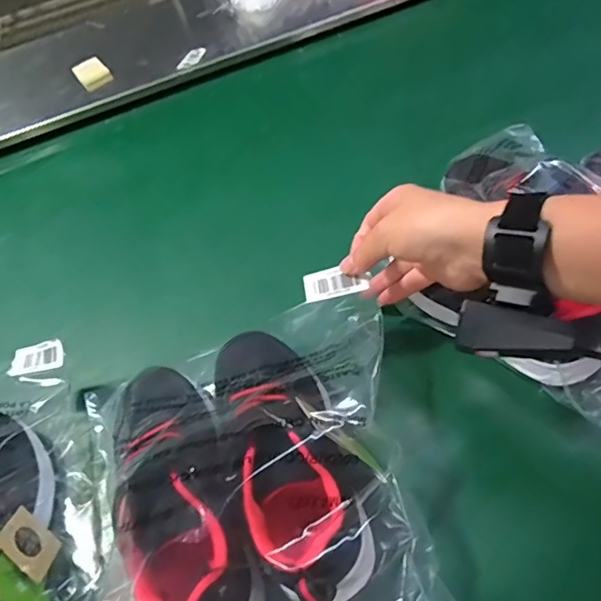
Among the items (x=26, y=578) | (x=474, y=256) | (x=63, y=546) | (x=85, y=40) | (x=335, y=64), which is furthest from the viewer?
(x=85, y=40)

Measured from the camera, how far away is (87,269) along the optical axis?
576 millimetres

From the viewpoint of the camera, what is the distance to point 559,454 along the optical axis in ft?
1.245

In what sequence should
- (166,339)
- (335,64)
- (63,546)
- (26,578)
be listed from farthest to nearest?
(335,64) → (166,339) → (63,546) → (26,578)

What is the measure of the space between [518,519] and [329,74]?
0.574m

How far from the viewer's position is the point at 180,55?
0.769 metres

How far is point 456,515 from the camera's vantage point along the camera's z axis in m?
0.365

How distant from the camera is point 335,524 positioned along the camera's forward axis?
0.315m

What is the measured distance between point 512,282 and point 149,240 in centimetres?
40.2

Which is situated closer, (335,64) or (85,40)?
(335,64)

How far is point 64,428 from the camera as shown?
462 millimetres

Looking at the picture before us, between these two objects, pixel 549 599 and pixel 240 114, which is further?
pixel 240 114

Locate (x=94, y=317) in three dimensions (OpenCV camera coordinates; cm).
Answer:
(-20.2, 1.8, 53.5)

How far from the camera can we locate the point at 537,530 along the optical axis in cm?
35.3

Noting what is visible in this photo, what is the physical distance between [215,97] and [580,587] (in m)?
0.649

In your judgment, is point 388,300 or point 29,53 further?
point 29,53

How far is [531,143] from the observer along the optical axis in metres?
0.494

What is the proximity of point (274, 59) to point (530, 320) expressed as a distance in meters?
0.583

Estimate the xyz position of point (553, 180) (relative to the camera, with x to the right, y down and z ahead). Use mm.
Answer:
(196, -93, 402)

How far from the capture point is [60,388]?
44.5 centimetres

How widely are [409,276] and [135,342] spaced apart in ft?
0.875

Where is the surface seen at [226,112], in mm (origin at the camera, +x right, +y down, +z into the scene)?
(-89, -227, 660)

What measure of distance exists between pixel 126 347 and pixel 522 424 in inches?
14.14
